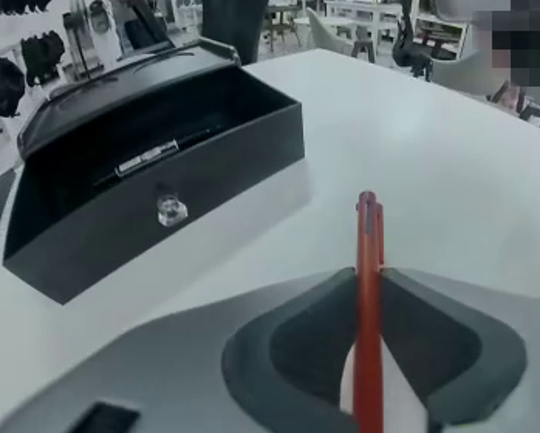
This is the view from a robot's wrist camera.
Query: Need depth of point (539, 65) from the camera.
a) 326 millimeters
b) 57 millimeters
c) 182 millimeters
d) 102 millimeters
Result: b
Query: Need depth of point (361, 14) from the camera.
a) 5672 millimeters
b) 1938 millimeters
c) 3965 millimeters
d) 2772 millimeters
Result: b
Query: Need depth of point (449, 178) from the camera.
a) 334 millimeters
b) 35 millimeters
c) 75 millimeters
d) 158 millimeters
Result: d
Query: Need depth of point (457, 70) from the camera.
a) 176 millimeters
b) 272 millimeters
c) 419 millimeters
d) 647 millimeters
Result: d
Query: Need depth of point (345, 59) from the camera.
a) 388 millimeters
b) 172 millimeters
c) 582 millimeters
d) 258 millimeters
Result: a
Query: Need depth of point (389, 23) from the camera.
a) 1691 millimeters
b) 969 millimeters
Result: a
